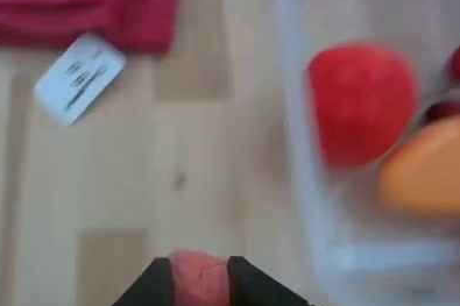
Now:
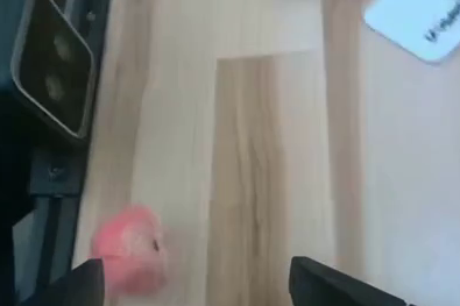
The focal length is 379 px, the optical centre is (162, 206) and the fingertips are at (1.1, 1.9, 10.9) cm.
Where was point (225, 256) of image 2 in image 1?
out of view
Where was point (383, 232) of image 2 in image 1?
[28, 227]
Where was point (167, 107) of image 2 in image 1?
out of view
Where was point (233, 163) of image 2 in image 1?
out of view
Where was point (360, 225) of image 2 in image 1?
[15, 224]
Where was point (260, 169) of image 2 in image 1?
out of view
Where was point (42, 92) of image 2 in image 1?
out of view
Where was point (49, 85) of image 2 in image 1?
out of view
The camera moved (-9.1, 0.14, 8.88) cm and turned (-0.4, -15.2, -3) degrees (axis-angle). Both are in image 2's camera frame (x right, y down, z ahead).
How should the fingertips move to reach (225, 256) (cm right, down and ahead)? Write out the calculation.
Same point in image 1: out of view, so can't triangulate
Depth: about 13.8 cm
Right of the camera = (x - centre x) * depth / focal length = (225 - 162) * 13.8 / 379 = 2.3 cm
Down from the camera = (y - centre y) * depth / focal length = (256 - 206) * 13.8 / 379 = 1.8 cm
Offset = (right, down, depth) - fingertips = (2.3, 1.8, 13.8) - (1.1, 1.9, 10.9) = (1.2, -0.1, 2.9) cm
Is that point where the fingertips would close? no
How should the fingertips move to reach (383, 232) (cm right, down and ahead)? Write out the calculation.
Same point in image 1: (28, 227)
Lens distortion: small
Without the rotation = (28, 227) rotated by (0.4, 15.2, 3) degrees = (133, 219)
Shift in x = 133 - 383 = -250 px
Pixels from centre = 133 - 162 = -29 px
Depth = (focal length * move right - pixels from centre * move ahead) / shift = (379 * (-9.1) - (-29) * 8.88) / (-250) = (-3448.9 - (-257.52)) / (-250) = -3191.38 / (-250) = 12.8 cm
Right of the camera = (x - centre x) * depth / focal length = (383 - 162) * 12.8 / 379 = 7.5 cm
Down from the camera = (y - centre y) * depth / focal length = (232 - 206) * 12.8 / 379 = 0.9 cm
Offset = (right, down, depth) - fingertips = (7.5, 0.9, 12.8) - (1.1, 1.9, 10.9) = (6.4, -1.0, 1.9) cm
Is that point where the fingertips would close? no
